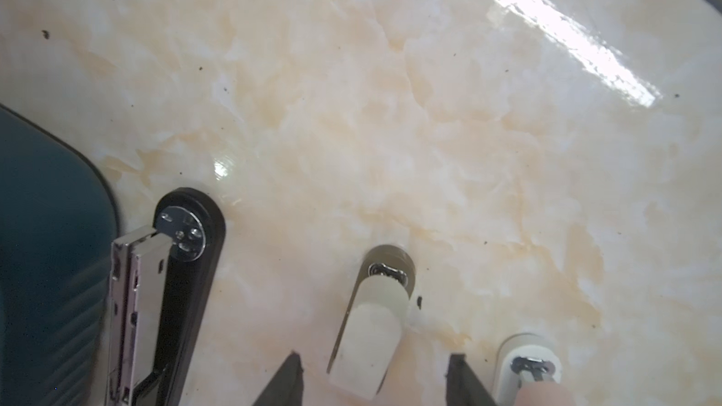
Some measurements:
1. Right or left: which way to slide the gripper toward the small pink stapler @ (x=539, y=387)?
right
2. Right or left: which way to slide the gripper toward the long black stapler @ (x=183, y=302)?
left
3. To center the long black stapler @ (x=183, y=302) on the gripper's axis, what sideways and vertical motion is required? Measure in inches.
left by 4.1 inches / down by 1.5 inches
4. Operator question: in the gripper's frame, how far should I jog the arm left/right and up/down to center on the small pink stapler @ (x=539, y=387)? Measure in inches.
right by 2.7 inches / down by 1.4 inches
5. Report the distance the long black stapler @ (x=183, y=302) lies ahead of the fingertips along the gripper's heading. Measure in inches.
2.7 inches
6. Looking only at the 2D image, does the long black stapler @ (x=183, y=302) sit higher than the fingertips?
yes
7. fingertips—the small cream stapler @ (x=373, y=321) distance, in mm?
27 millimeters
